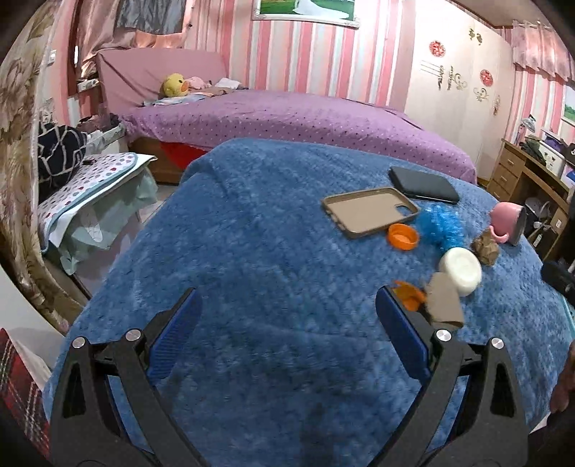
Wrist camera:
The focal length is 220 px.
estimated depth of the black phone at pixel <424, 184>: 35.2 cm.
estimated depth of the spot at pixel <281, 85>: 240.6 cm.
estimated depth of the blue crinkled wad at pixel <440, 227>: 22.3 cm.
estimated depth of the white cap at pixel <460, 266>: 19.2 cm.
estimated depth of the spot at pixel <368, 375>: 12.5 cm.
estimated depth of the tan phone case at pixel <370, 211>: 28.7 cm.
